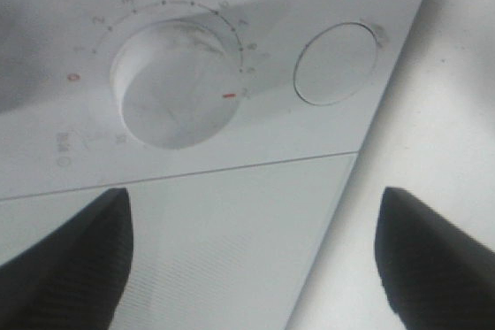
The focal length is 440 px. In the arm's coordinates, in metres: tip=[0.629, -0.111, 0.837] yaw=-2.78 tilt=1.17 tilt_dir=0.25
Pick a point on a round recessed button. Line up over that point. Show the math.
Round recessed button: pixel (336, 62)
Going straight down, the gripper lands at: (493, 168)
Gap right in the picture ~ -0.037 m
Gap up in the picture ~ 0.035 m
Picture right, in the arm's axes = (cos(yaw), sin(yaw)) = (cos(-2.78), sin(-2.78)) = (-0.935, -0.354)
Picture up, in the arm's axes = (-sin(yaw), cos(yaw)) = (0.354, -0.935)
Move = gap right * picture right + gap up * picture up = -0.037 * (-0.935, -0.354) + 0.035 * (0.354, -0.935) = (0.047, -0.020) m
Goal = tip + move = (0.629, -0.111) + (0.047, -0.020) = (0.676, -0.131) m
Distance to move = sqrt(0.047**2 + (-0.020)**2) = 0.051 m
Lined up already (within 0.02 m)? 0.051 >= 0.02, so no
